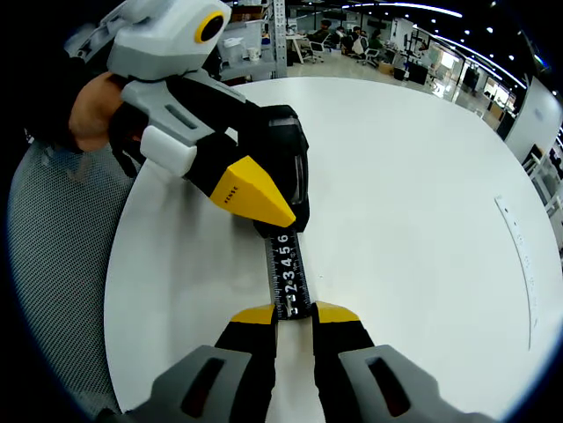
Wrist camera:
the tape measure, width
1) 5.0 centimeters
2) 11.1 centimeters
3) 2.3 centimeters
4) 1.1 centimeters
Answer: 3
